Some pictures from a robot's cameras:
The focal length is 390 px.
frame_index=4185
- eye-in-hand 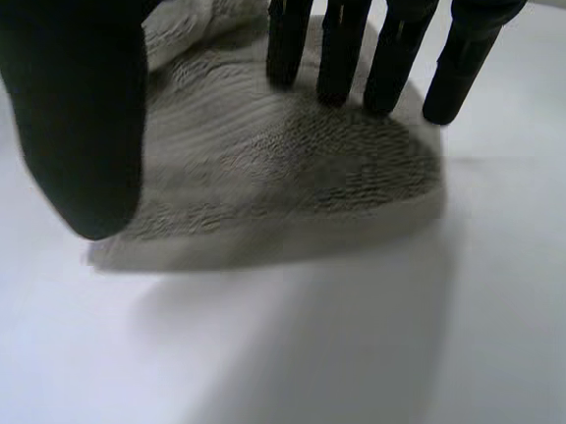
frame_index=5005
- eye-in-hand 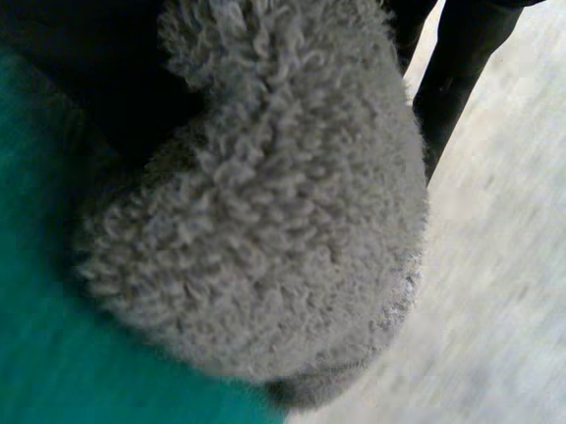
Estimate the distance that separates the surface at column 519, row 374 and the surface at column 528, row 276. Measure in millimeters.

approximately 110 mm

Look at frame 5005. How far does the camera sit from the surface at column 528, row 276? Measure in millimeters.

approximately 453 mm

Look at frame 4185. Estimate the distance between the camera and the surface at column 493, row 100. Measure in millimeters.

approximately 292 mm

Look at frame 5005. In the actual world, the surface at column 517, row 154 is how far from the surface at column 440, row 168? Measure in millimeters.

approximately 100 mm

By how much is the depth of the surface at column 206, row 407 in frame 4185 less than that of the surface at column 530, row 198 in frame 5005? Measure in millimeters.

349 mm

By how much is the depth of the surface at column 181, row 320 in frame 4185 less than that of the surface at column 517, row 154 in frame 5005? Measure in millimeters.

341 mm

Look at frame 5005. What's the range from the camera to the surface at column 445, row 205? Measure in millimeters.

approximately 474 mm

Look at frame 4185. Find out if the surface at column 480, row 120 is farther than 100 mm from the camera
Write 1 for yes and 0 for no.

1

